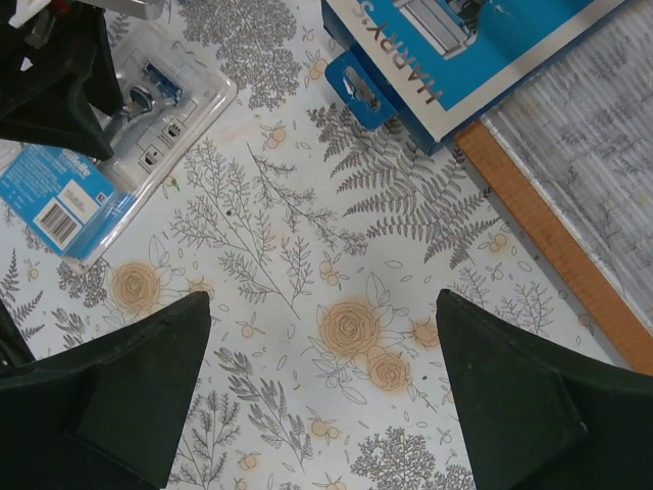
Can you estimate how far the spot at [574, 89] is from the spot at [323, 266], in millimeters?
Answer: 214
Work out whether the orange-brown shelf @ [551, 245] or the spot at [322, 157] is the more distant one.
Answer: spot at [322, 157]
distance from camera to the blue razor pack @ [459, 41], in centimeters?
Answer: 22.8
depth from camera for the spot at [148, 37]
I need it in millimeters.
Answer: 313
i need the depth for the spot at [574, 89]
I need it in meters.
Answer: 0.273
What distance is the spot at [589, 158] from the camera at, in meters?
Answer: 0.272
